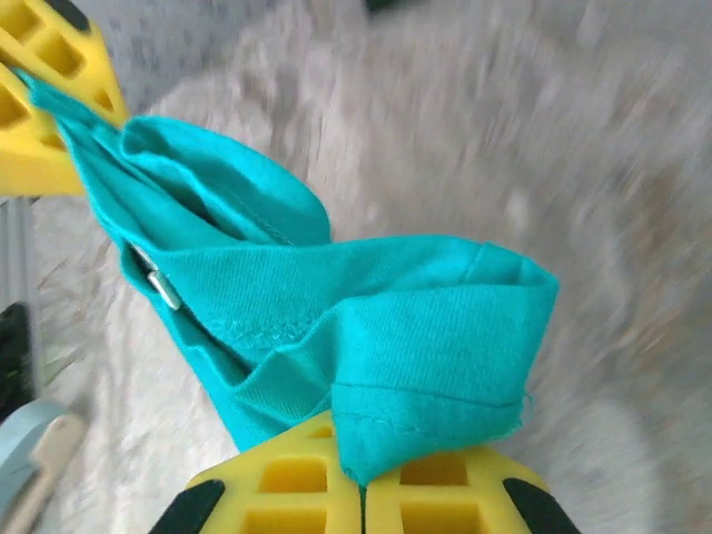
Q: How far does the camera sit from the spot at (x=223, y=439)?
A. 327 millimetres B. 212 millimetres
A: A. 327 millimetres
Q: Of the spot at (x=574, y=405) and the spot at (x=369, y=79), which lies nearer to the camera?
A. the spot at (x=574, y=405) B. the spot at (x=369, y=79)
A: A. the spot at (x=574, y=405)
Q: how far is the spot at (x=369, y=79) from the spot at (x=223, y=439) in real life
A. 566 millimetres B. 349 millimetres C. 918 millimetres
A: B. 349 millimetres
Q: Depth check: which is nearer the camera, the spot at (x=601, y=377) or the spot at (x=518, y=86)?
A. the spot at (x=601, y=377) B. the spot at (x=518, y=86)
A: A. the spot at (x=601, y=377)
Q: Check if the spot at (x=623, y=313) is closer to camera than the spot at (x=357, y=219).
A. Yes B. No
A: A. Yes
